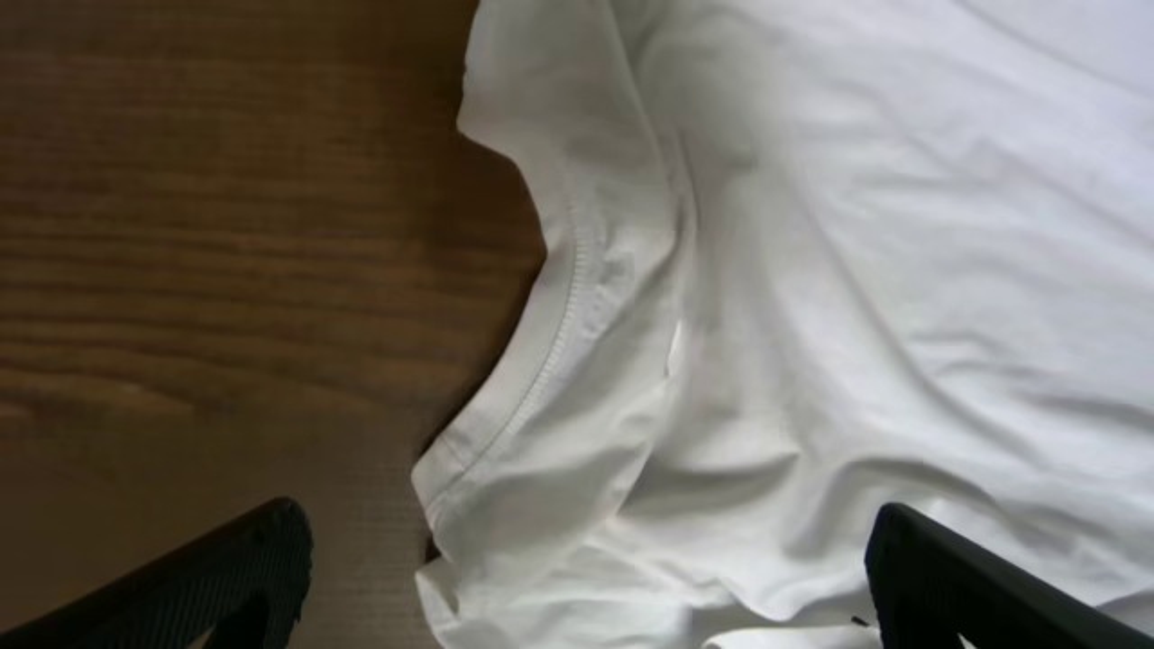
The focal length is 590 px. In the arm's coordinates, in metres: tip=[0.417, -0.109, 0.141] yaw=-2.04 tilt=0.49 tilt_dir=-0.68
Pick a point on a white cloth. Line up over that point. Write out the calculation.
White cloth: at (835, 332)
Where the gripper would land: (540, 415)
Gap right in the picture ~ 0.127 m
Gap up in the picture ~ 0.034 m
Picture right, in the arm's axes = (cos(yaw), sin(yaw)) = (cos(-2.04), sin(-2.04)) = (-0.452, -0.892)
Picture up, in the arm's axes = (-sin(yaw), cos(yaw)) = (0.892, -0.452)
Move = gap right * picture right + gap up * picture up = 0.127 * (-0.452, -0.892) + 0.034 * (0.892, -0.452) = (-0.027, -0.129) m
Target = tip + move = (0.417, -0.109) + (-0.027, -0.129) = (0.390, -0.238) m
Distance to move = sqrt((-0.027)**2 + (-0.129)**2) = 0.132 m
Lined up to begin with (within 0.02 m)? 0.132 >= 0.02, so no
